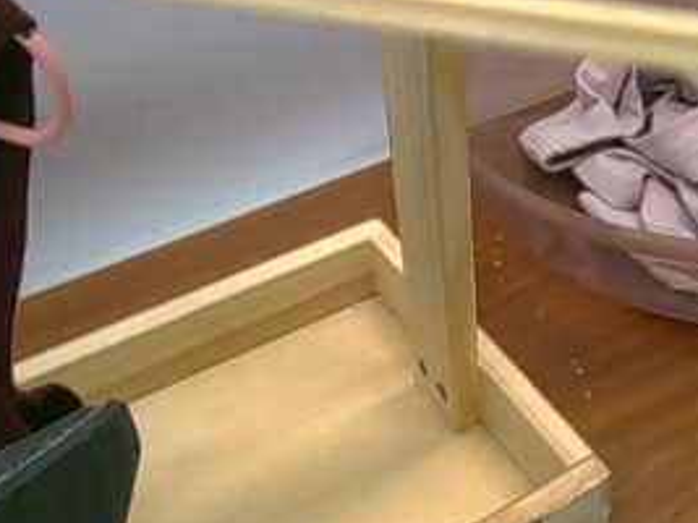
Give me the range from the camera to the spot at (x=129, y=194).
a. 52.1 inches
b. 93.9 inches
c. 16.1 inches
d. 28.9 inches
d
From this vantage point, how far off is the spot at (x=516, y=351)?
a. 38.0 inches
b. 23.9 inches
b
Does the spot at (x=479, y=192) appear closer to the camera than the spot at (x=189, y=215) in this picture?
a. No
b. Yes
b
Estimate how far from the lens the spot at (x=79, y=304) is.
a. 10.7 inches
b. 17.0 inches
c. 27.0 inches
c
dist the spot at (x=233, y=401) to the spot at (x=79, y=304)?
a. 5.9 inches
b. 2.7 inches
a
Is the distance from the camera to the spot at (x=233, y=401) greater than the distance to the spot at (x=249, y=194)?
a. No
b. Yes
a
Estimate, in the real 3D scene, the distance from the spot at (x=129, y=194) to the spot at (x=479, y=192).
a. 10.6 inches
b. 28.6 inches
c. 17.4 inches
a
